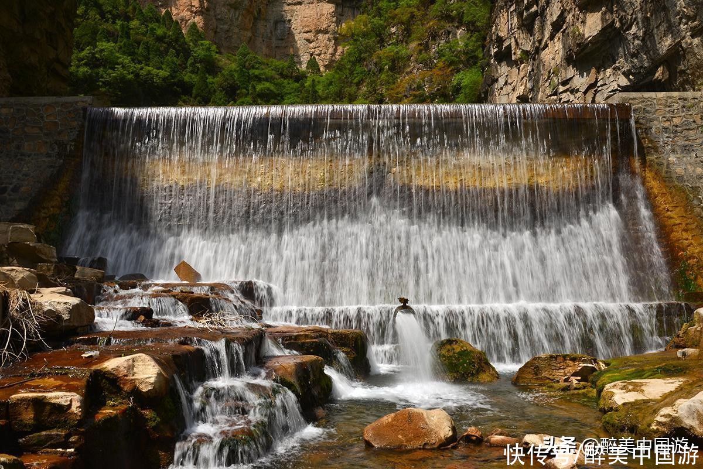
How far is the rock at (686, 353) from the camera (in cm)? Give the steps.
Edges: (676, 354), (700, 352)
Physical size ≈ 32.5 cm
Apparent size = √((700 - 676)² + (354 - 352)²) = 24 px
Focal length ≈ 550 px
Distance from the camera = focal length × physical size / apparent size = 550 × 32.5 / 24 = 744.8 cm
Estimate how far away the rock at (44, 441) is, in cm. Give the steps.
Edges: (18, 443), (70, 435)
Physical size ≈ 37.6 cm
Apparent size = √((70 - 18)² + (443 - 435)²) = 53 px
Distance from the camera = focal length × physical size / apparent size = 550 × 37.6 / 53 = 390.2 cm
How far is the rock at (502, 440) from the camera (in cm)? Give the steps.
Edges: (485, 440), (518, 442)
Physical size ≈ 32.4 cm
Apparent size = √((518 - 485)² + (442 - 440)²) = 33 px
Distance from the camera = focal length × physical size / apparent size = 550 × 32.4 / 33 = 540.0 cm
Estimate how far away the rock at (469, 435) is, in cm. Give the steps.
Edges: (459, 438), (483, 438)
Physical size ≈ 25.0 cm
Apparent size = 483 - 459 = 24 px
Distance from the camera = focal length × physical size / apparent size = 550 × 25.0 / 24 = 572.9 cm
